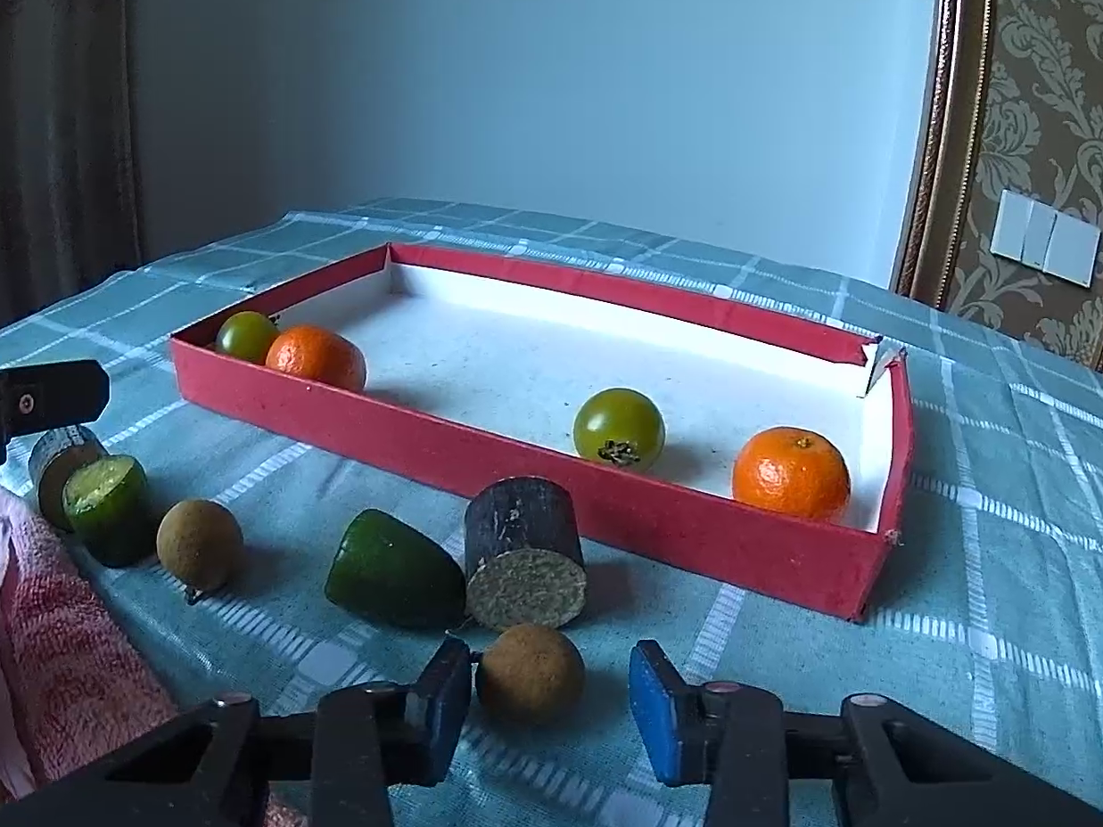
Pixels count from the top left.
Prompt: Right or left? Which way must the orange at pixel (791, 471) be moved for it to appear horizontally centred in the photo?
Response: left

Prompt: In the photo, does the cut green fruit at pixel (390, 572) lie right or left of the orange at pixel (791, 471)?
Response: left

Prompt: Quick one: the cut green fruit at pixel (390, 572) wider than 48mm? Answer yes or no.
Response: no

